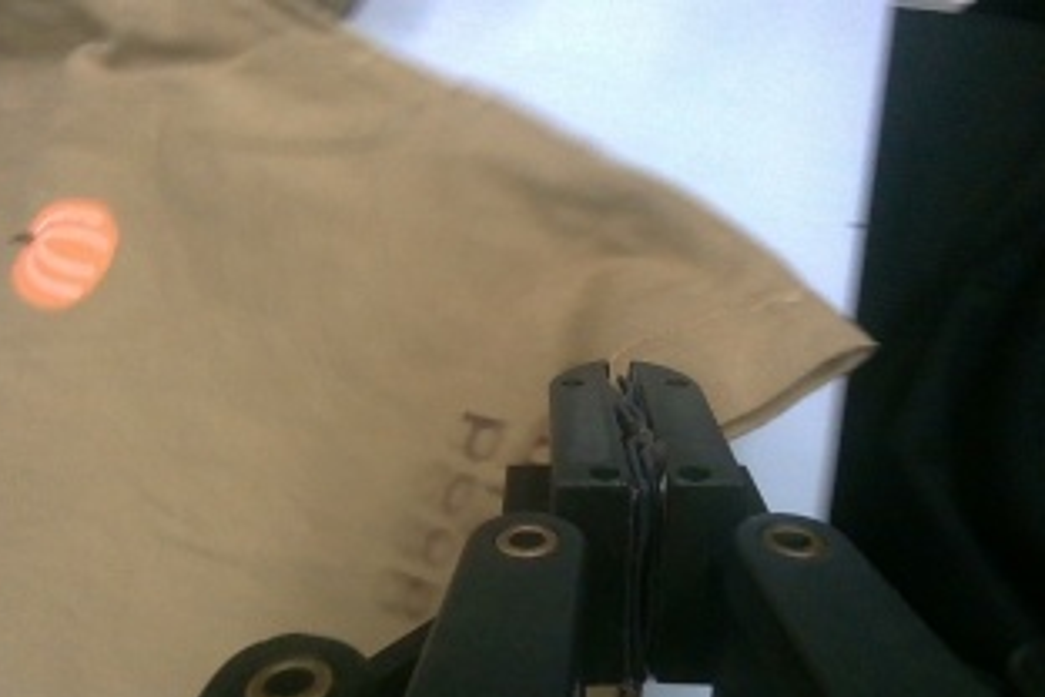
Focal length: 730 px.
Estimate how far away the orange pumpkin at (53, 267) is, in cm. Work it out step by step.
Real size ≈ 3.1 cm
Edges: (27, 302), (102, 203)
Apparent size = √((102 − 27)² + (302 − 203)²) = 124 px
Distance = focal length × real size / apparent size = 730 × 3.1 / 124 = 18.2 cm
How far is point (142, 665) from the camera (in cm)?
13.5
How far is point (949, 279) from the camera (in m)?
0.214
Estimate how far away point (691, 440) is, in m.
0.090
